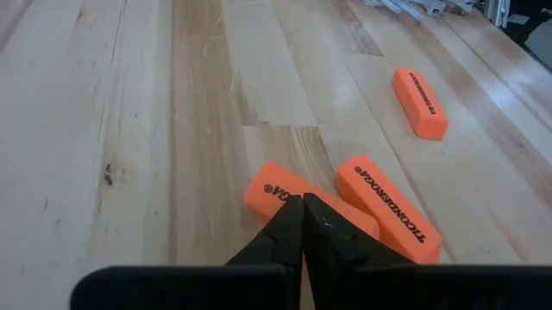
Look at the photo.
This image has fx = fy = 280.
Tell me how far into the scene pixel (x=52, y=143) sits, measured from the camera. 6.0 inches
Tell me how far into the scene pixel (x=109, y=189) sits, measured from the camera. 5.9 inches
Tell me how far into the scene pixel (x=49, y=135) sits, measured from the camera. 6.0 inches
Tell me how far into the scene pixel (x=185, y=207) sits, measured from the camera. 6.0 inches
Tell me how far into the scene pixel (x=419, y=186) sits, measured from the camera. 7.5 inches
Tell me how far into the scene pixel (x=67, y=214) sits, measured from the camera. 5.3 inches
